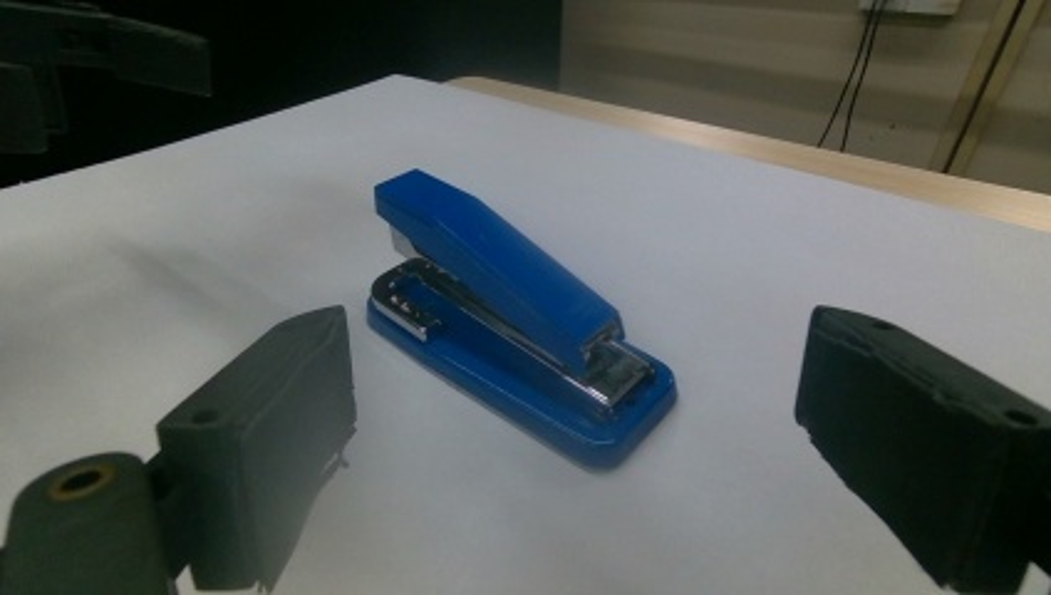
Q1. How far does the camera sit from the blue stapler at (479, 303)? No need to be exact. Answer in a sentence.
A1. The distance between the lens and the blue stapler at (479, 303) is 0.20 m.

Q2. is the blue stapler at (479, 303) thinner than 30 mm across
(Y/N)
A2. N

